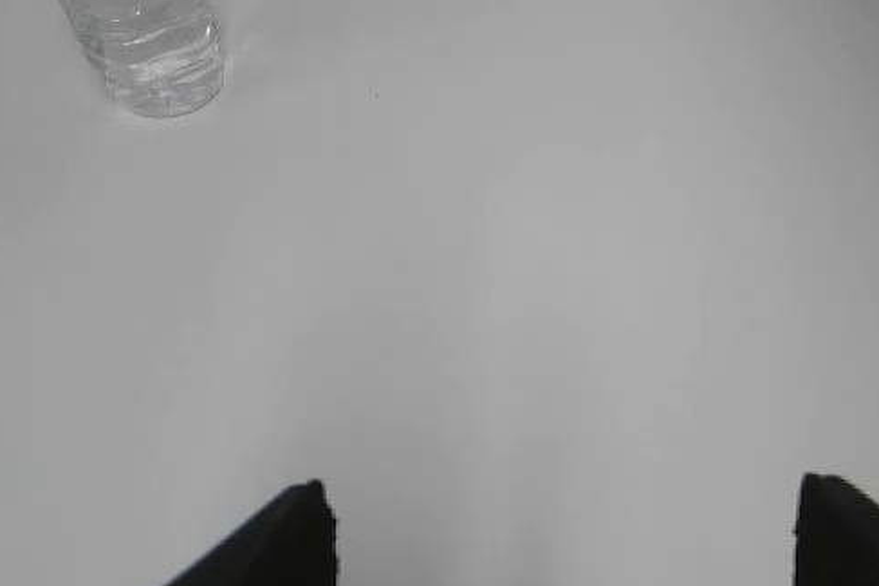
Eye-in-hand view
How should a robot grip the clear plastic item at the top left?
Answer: It should grip it gently, since thin plastic can crumple if squeezed too hard.
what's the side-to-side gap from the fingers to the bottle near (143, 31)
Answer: 8.2 inches to the left, approximately.
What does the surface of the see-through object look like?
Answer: It has wavy ridges that catch the light.
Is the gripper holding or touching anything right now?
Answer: No, there is nothing between its two dark fingers.
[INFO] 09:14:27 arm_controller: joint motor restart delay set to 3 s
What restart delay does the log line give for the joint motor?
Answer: 3 seconds
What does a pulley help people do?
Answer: A pulley helps people lift or move heavy loads by changing the direction of a pulling force.
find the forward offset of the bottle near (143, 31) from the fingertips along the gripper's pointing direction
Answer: About 15.6 inches.
